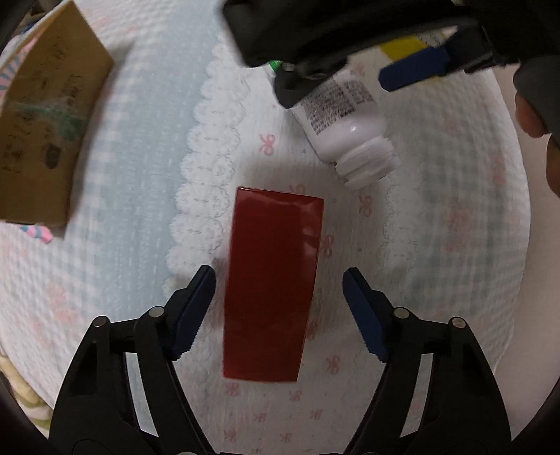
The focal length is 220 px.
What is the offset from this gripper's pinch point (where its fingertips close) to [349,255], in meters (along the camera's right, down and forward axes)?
(0.044, -0.011, -0.001)

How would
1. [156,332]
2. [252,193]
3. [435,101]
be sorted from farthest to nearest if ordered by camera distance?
[435,101] → [252,193] → [156,332]

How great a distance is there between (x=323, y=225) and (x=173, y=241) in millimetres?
93

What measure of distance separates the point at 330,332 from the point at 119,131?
209mm

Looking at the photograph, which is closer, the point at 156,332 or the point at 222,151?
the point at 156,332

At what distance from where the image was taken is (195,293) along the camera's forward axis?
84mm

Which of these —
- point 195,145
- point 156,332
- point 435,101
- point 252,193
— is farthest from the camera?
point 435,101

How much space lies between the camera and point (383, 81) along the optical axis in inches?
3.87

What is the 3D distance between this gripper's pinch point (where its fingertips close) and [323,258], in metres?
0.029

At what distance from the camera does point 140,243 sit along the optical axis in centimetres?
11.9

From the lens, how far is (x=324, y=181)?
13.3 cm

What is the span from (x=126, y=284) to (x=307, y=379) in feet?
0.466

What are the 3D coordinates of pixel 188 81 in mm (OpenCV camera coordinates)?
(-69, -104, 128)

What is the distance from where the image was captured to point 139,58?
12.4cm

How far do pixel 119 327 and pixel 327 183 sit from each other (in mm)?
136

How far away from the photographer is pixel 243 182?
0.420 feet

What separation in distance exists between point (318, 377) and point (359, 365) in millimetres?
32

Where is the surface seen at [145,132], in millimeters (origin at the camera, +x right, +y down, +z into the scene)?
(-95, -61, 123)

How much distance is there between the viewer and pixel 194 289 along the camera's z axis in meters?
0.087

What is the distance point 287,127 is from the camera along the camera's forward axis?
0.134 m

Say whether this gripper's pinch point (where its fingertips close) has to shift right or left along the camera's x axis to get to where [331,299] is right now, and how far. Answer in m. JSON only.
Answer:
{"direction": "right", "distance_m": 0.033}

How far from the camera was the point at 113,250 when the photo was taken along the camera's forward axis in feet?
0.379

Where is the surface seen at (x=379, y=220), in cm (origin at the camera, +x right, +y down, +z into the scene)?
(6.7, 0.1, 13.4)

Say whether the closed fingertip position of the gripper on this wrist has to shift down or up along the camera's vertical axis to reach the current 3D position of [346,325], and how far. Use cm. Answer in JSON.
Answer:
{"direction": "down", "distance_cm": 3.6}

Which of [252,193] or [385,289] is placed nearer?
[252,193]

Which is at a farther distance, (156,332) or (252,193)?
(252,193)

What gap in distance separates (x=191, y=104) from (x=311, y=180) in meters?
0.100
